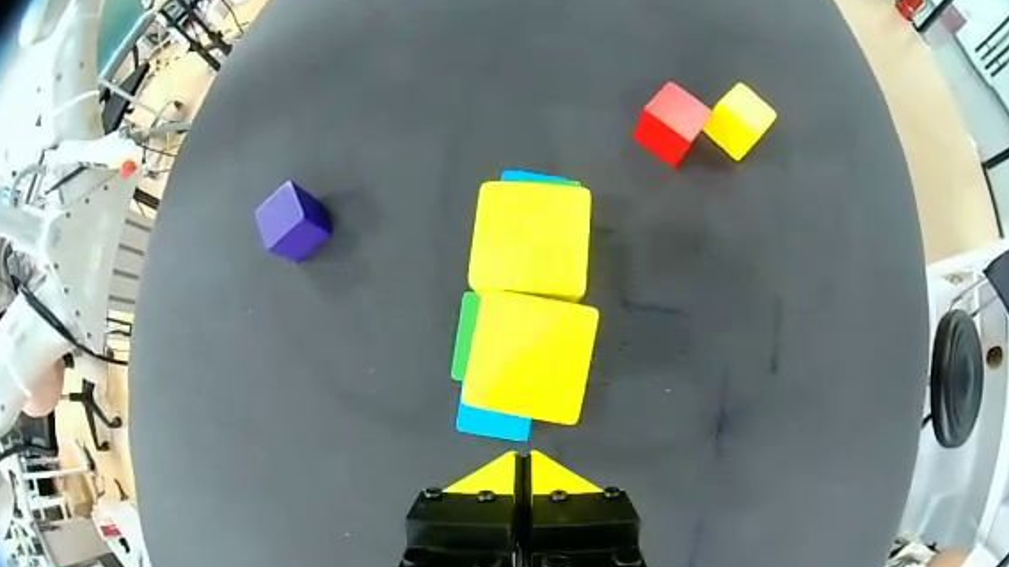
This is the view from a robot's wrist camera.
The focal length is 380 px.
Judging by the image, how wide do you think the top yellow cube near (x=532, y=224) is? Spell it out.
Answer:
Twenty-nine millimetres
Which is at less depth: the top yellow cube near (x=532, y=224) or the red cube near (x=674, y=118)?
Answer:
The top yellow cube
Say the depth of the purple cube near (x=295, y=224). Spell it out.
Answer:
One hundred sixty millimetres
